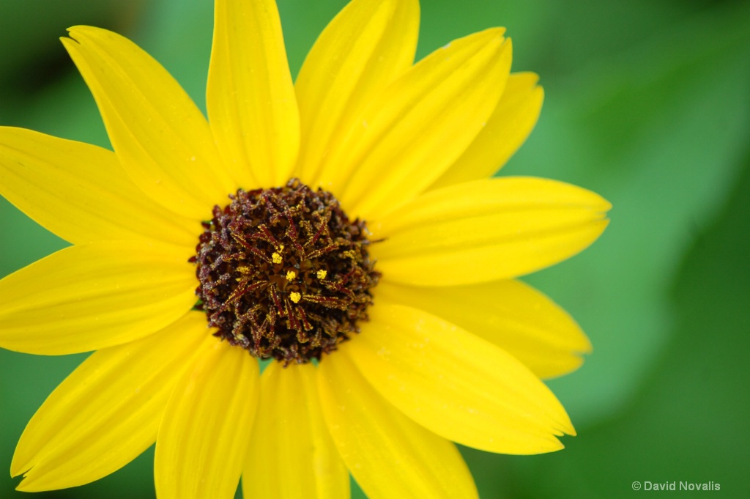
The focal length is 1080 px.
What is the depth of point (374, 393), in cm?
10.4
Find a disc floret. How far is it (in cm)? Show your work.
Pixel: (284, 272)
Opposite edges: (203, 223), (365, 319)
Size in the image = sqrt((365 - 203)^2 + (319 - 223)^2) = 188 px
Real size ≈ 1.8 cm
Depth = focal length * real size / size in the image = 1080 * 1.8 / 188 = 10.3 cm
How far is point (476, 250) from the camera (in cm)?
10.0
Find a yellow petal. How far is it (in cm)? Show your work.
Pixel: (488, 231)
Opposite edges: (373, 251), (609, 207)
Size in the image = sqrt((609 - 373)^2 + (251 - 207)^2) = 240 px
Real size ≈ 2.2 cm
Depth = focal length * real size / size in the image = 1080 * 2.2 / 240 = 9.9 cm
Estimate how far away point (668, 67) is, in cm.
12.3
